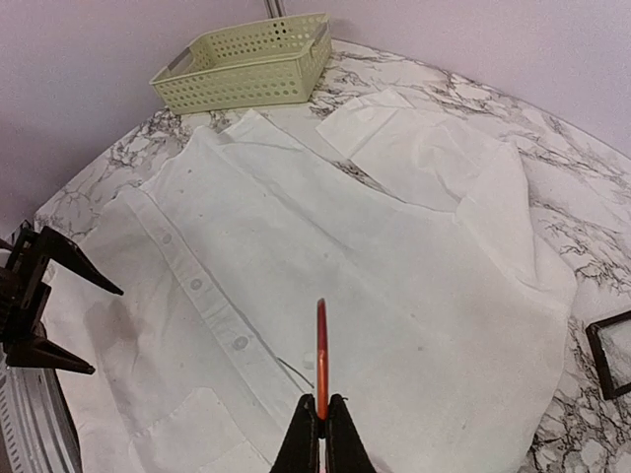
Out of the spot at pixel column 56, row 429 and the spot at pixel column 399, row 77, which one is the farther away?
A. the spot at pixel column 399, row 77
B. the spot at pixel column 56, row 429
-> A
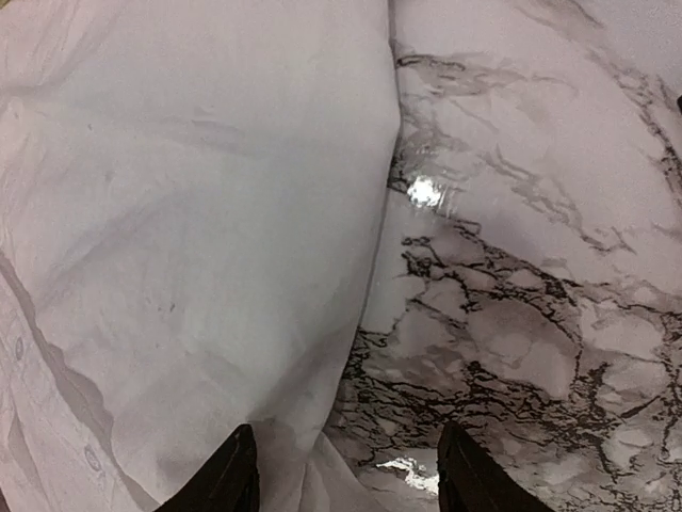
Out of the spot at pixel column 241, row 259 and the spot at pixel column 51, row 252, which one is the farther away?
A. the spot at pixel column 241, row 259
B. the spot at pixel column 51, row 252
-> B
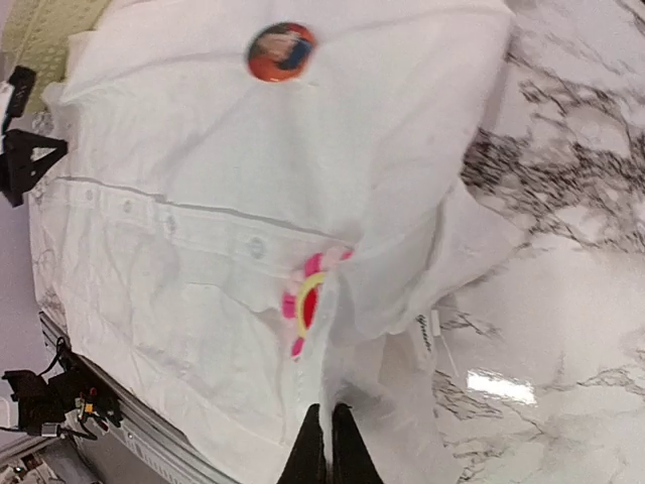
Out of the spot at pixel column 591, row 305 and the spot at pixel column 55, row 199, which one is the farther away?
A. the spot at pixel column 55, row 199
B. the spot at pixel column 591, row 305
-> A
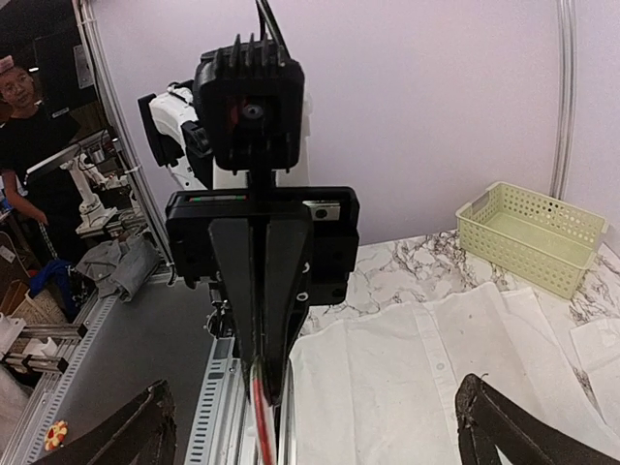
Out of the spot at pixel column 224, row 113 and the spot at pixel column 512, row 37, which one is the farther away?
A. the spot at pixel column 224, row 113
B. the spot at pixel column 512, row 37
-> B
